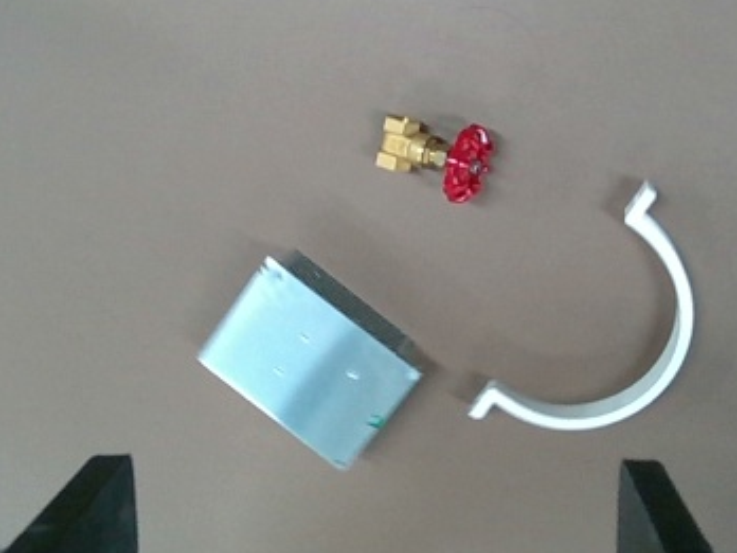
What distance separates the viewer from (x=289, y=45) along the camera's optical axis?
0.557m

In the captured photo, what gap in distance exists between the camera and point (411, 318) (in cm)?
59.2

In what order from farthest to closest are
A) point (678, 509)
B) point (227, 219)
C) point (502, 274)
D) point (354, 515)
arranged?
point (354, 515), point (227, 219), point (502, 274), point (678, 509)

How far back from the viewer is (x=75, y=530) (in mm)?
133

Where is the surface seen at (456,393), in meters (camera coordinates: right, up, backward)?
(0.064, -0.083, -0.600)

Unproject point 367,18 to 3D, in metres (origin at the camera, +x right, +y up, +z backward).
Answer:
(-0.001, 0.174, -0.538)

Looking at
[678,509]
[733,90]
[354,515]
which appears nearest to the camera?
[678,509]

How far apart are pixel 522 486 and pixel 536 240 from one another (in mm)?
185

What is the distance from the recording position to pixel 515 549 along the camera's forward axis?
0.624 m

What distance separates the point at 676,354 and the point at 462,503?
7.84 inches

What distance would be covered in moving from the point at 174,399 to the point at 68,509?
21.11 inches

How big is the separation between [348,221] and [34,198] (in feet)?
0.809

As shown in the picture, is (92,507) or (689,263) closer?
(92,507)

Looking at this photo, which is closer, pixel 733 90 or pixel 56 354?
pixel 733 90

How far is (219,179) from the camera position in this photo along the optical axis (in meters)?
0.598

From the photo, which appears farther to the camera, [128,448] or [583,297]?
[128,448]

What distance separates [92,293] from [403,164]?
0.898 ft

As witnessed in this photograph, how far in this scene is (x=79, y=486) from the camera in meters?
0.145

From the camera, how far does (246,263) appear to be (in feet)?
2.008

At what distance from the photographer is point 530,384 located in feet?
1.917

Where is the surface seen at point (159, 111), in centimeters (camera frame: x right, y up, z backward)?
(-15.0, 12.0, -59.5)

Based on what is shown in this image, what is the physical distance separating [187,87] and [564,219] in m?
0.280

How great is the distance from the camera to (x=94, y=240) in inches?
25.11
